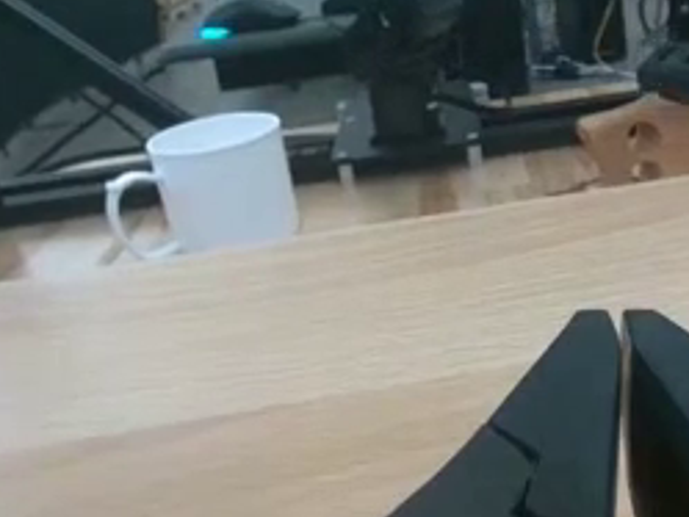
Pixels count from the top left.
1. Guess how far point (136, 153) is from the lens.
868 millimetres.
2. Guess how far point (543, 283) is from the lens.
203 millimetres.
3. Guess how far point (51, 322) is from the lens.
238 millimetres.
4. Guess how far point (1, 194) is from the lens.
803 millimetres.
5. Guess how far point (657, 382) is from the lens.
81 millimetres.
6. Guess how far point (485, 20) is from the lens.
1029 millimetres.
